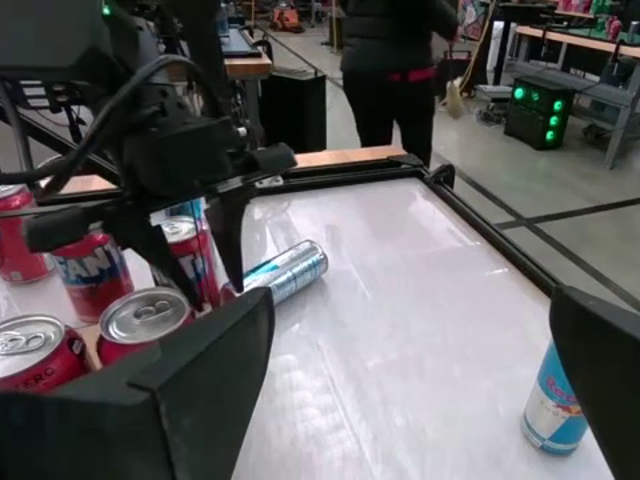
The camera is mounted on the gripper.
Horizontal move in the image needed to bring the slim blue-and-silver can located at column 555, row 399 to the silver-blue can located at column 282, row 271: left.
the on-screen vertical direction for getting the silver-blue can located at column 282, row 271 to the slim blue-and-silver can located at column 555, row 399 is down
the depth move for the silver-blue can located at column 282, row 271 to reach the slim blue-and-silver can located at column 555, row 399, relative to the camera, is closer
